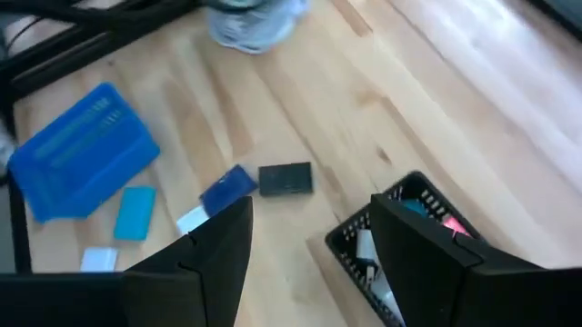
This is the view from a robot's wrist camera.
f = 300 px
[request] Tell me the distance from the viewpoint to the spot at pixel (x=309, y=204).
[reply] 34.0 cm
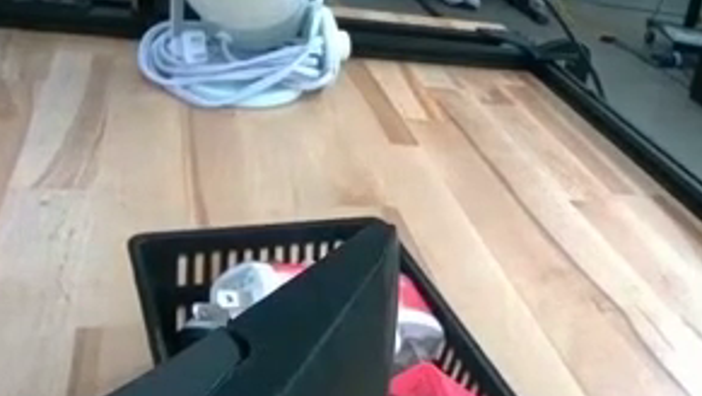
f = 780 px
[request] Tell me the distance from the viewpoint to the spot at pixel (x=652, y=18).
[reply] 403.3 cm
